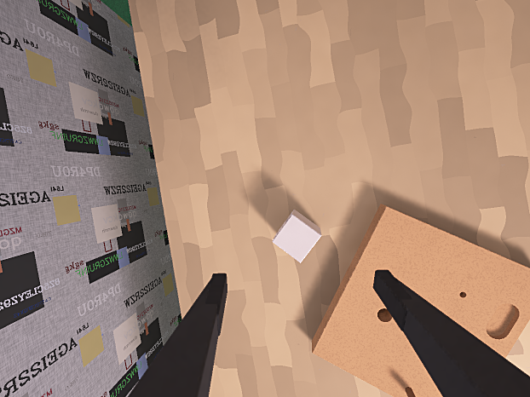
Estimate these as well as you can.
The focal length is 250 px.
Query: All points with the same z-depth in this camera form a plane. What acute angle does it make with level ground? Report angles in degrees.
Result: 11 deg
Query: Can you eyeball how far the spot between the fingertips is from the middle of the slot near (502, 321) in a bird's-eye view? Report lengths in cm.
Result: 18 cm
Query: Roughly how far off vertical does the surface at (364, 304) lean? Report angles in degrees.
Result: 90 deg
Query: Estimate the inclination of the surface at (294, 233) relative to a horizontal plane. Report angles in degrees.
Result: 0 deg
